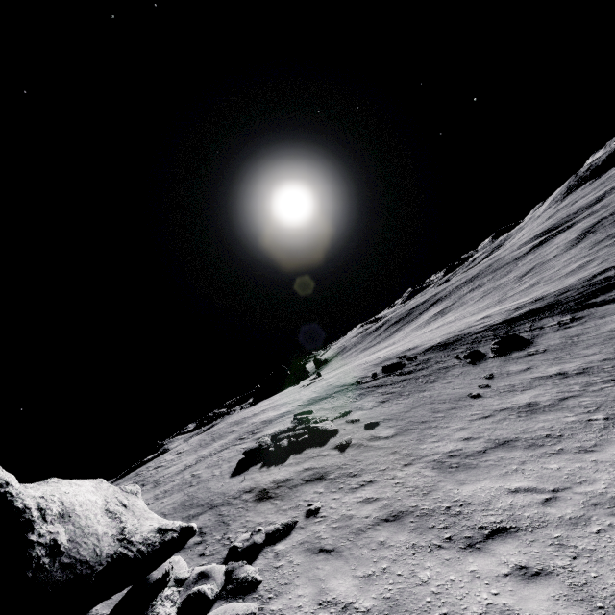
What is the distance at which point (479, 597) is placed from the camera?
4.57 m

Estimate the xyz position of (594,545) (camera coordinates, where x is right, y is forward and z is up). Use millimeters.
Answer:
(4475, 4797, -3710)

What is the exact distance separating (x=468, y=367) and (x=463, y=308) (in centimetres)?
4088

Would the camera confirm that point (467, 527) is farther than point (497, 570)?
Yes

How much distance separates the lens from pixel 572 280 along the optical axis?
3138cm

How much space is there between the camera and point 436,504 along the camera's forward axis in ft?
23.7

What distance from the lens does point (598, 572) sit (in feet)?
14.3

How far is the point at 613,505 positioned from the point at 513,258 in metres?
88.9

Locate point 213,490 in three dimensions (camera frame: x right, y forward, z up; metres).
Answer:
(-3.89, 12.76, -7.59)

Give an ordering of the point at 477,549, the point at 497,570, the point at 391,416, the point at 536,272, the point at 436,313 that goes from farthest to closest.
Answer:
the point at 436,313
the point at 536,272
the point at 391,416
the point at 477,549
the point at 497,570

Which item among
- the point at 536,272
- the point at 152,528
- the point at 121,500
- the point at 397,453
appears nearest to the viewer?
the point at 152,528

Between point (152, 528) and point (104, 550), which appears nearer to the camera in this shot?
point (104, 550)

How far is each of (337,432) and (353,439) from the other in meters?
1.62

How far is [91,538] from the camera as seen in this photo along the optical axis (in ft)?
21.4

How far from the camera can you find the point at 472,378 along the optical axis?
1711 cm

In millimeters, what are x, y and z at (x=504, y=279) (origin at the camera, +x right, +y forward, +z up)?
(38783, 60688, 5595)

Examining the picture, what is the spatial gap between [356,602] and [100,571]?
16.5ft

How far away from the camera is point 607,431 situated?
7.92m

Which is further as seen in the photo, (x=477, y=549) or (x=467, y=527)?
(x=467, y=527)

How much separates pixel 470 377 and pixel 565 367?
14.4ft

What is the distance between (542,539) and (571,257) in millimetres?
50909

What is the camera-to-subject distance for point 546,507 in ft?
19.5

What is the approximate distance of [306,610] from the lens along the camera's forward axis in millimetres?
5379
